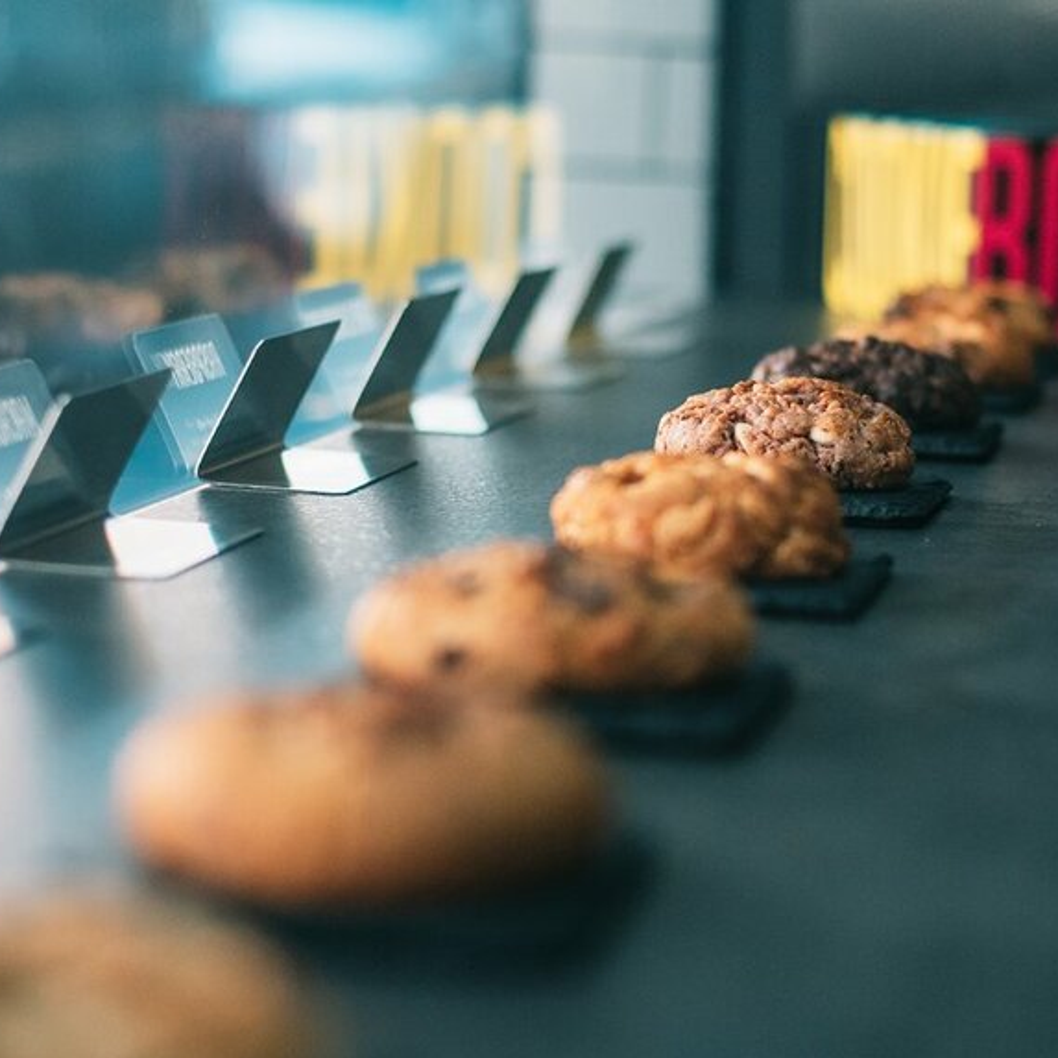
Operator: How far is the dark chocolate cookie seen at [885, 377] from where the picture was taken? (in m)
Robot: 1.158 meters
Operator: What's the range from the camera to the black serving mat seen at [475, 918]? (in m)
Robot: 0.638 meters
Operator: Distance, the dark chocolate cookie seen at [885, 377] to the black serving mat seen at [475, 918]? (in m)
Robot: 0.552 meters
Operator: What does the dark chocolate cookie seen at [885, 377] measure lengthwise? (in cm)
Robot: 8.2 centimeters
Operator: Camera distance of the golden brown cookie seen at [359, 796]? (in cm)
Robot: 63.5 centimeters
